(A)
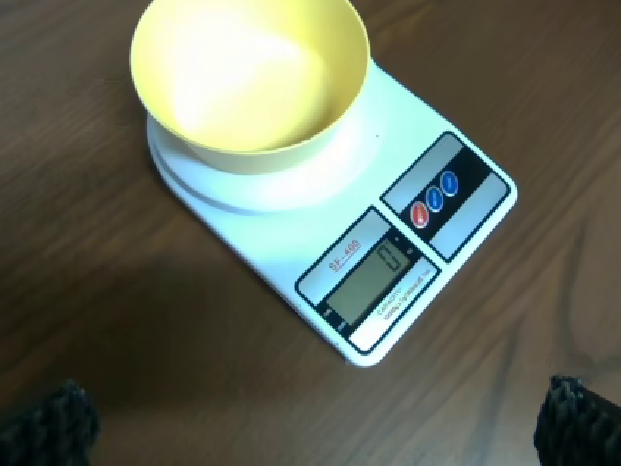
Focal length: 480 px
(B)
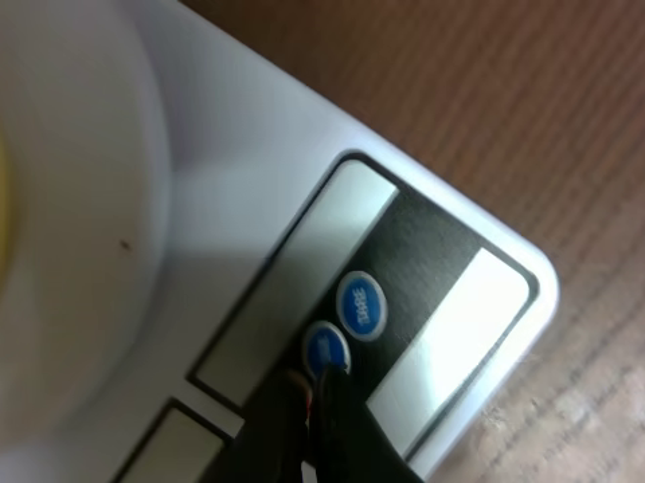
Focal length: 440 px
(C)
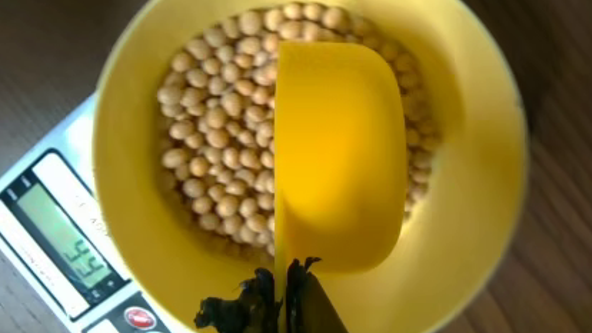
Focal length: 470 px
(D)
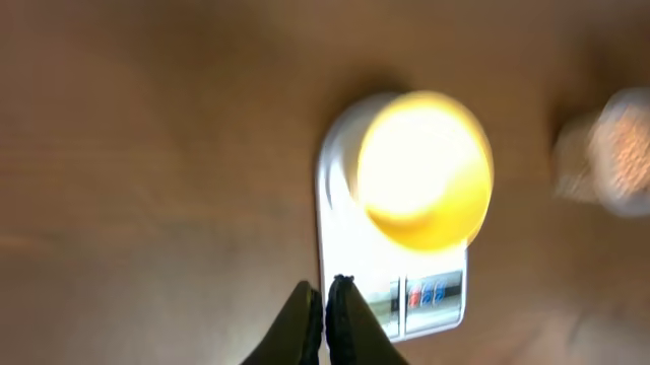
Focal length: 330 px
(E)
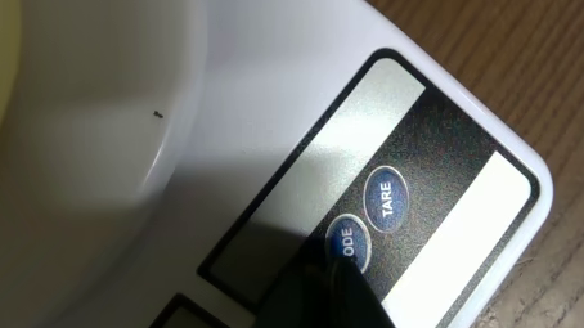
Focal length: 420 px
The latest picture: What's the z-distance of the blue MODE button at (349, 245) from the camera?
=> Approximately 9.7 cm.
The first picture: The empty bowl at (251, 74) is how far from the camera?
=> That's 28.3 cm.
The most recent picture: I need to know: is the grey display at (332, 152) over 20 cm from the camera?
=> no
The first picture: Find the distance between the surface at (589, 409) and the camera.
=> About 8.3 cm from the camera.
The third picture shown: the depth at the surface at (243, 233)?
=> It's 16.7 cm away.
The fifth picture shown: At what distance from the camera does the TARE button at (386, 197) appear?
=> That's 9.8 cm.
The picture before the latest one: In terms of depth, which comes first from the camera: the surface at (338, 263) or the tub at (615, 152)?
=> The surface at (338, 263) is in front.
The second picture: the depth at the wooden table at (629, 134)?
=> 11.4 cm or so.
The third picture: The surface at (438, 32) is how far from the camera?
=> Somewhere near 13.2 cm.
